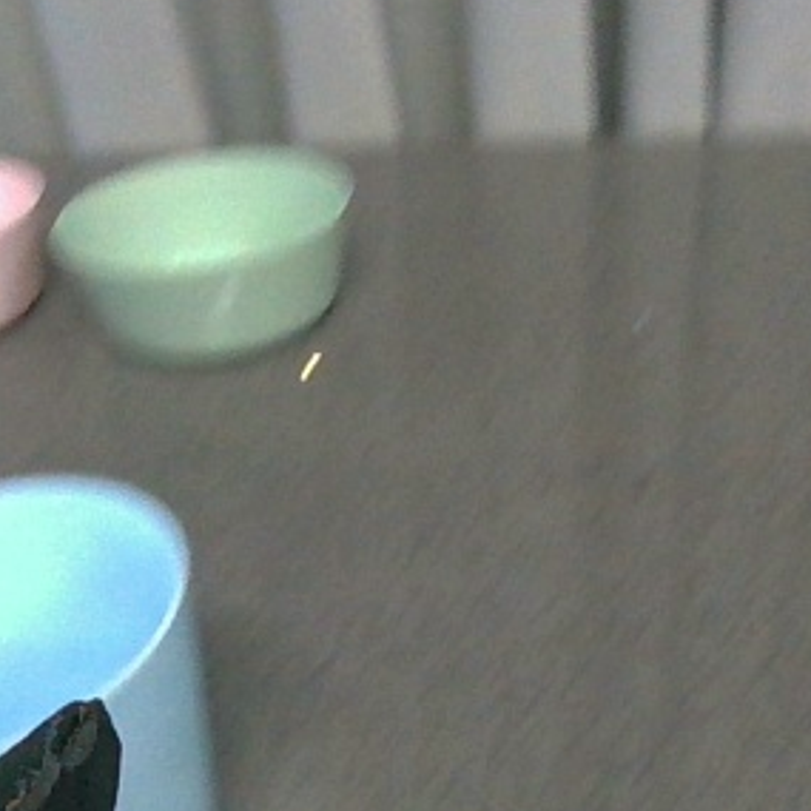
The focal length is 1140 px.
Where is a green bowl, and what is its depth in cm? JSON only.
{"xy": [217, 297], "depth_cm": 43.6}
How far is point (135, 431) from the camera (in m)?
0.433
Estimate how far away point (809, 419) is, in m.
0.420
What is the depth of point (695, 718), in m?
0.299
